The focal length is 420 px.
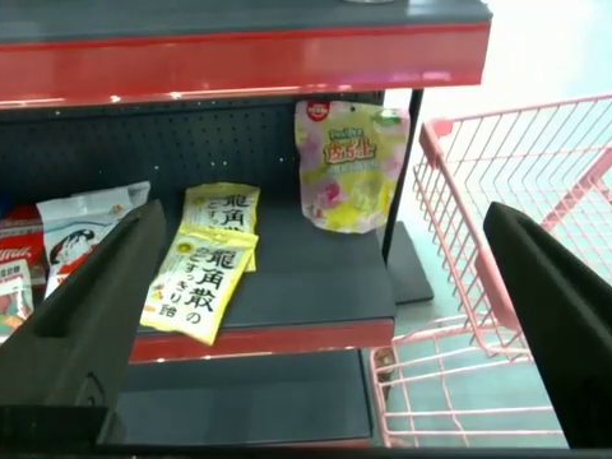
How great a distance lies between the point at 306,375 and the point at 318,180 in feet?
1.624

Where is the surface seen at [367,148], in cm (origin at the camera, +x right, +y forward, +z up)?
(9.4, 64.5, 12.3)

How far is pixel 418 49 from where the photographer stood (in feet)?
0.963

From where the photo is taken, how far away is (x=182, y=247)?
66.2 centimetres

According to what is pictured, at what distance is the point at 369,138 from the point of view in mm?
639

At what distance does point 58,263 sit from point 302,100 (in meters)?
0.450

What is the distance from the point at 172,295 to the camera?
0.602m

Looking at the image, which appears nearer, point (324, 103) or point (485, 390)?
point (324, 103)

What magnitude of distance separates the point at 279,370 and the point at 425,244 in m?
0.664

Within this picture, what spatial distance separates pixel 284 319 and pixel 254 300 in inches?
2.23

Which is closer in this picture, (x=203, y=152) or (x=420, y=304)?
(x=203, y=152)

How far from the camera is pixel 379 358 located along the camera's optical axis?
989 millimetres

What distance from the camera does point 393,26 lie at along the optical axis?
0.284 metres

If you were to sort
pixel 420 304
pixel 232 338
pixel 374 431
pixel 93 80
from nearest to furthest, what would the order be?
pixel 93 80 < pixel 232 338 < pixel 374 431 < pixel 420 304

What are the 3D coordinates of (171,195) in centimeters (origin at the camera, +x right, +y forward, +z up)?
(-24.8, 76.5, 6.2)

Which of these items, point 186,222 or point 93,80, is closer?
point 93,80

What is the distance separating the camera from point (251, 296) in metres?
0.633

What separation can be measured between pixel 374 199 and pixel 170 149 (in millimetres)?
356

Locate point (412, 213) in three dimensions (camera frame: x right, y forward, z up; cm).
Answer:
(36.1, 144.2, 5.3)

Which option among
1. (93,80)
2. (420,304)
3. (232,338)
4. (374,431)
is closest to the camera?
(93,80)

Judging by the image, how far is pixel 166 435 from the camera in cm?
87.0

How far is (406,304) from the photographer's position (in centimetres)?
123.8

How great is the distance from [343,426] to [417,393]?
0.792ft
